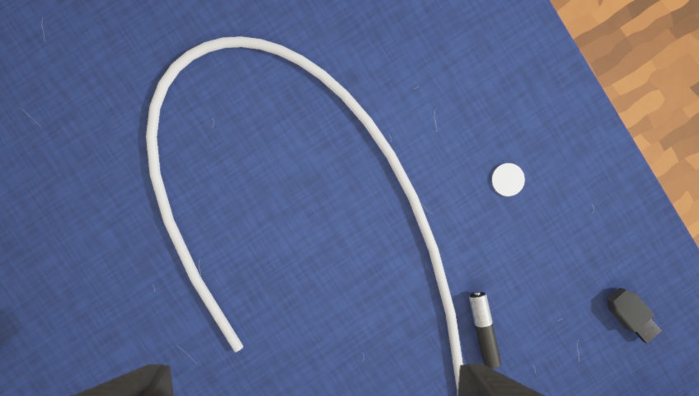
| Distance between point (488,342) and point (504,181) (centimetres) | 9.7 |
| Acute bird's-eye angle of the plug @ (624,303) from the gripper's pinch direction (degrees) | 49 |
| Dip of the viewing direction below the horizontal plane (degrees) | 88 |
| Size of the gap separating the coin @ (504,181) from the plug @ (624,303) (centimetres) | 8.6 |
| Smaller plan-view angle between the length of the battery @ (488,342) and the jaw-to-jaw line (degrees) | 77 |
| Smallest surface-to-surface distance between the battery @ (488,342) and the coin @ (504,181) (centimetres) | 6.0 |
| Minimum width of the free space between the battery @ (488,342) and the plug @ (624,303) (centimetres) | 7.3 |
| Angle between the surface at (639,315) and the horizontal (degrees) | 0 |
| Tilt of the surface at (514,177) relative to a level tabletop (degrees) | 0 |
